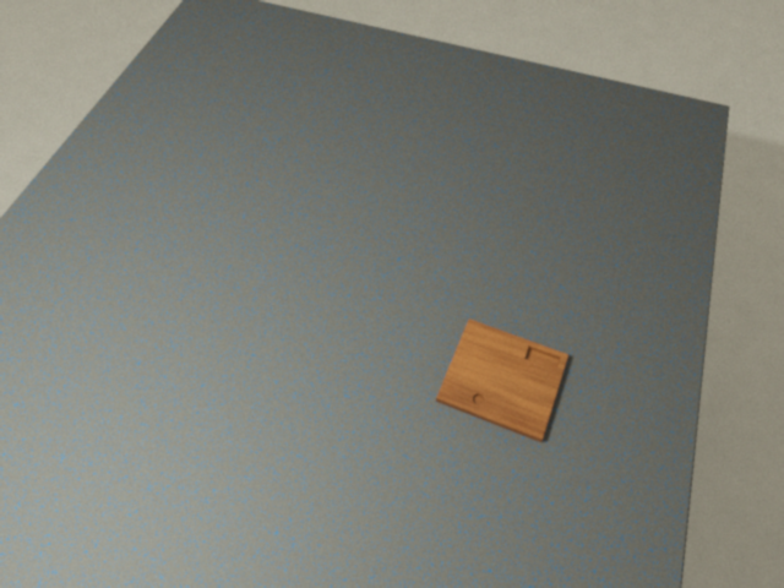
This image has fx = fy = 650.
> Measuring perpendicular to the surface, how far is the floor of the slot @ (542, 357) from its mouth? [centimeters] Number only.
0.6
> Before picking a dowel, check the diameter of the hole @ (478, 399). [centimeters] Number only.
1.1
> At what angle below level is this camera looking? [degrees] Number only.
58
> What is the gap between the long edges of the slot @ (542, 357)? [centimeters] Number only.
1.6
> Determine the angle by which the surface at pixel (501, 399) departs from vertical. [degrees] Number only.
90
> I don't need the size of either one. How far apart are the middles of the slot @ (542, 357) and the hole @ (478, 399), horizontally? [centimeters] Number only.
8.0
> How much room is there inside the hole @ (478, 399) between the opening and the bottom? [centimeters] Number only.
0.4
